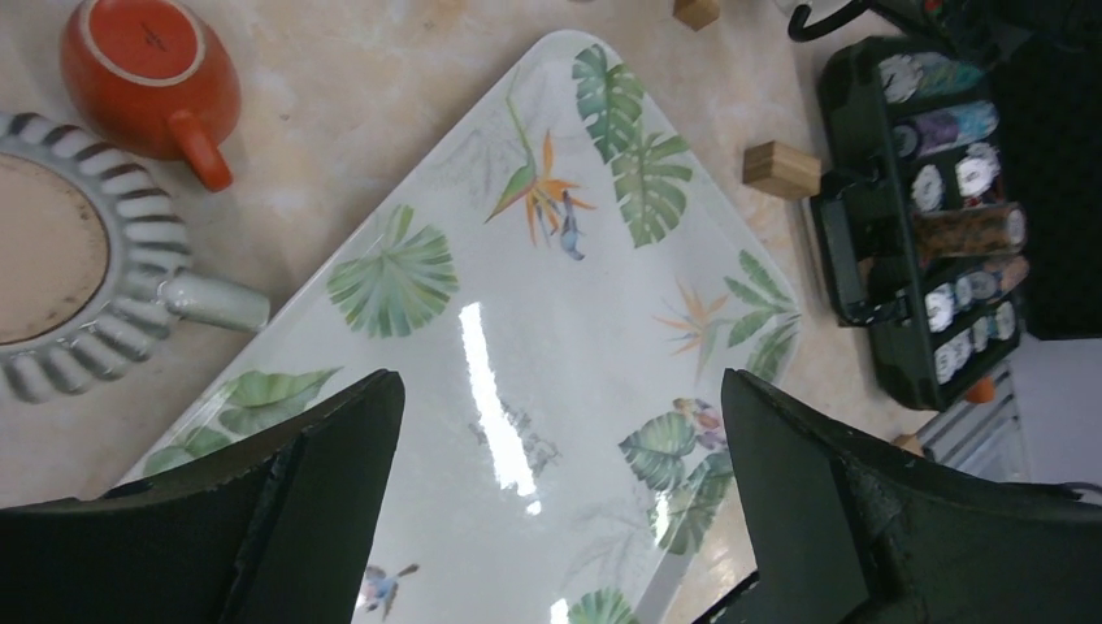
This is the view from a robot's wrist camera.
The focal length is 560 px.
Relative to the orange mug at x=147, y=68, the leaf-print tray at x=556, y=280 in camera depth is farther.
The leaf-print tray at x=556, y=280 lies, in relation to the orange mug at x=147, y=68, on the right side of it in the image.
The side of the image the orange mug at x=147, y=68 must move toward to reach the wooden block at x=782, y=172 is the right.
toward the orange mug at x=147, y=68, the camera-relative depth direction for the wooden block at x=782, y=172: closer
